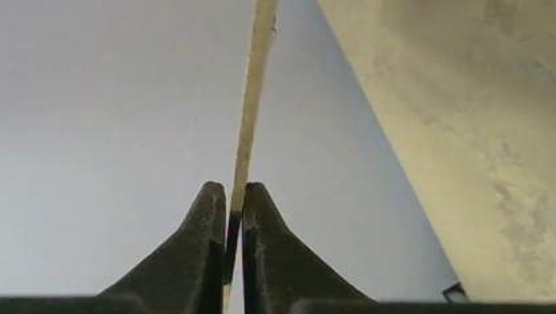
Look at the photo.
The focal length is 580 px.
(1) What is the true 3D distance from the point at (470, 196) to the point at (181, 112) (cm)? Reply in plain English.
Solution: The 3D distance between the point at (470, 196) and the point at (181, 112) comes to 30 cm.
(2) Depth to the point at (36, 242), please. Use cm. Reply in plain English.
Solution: Looking through the camera, the point at (36, 242) is about 60 cm away.
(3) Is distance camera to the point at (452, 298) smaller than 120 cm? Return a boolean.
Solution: true
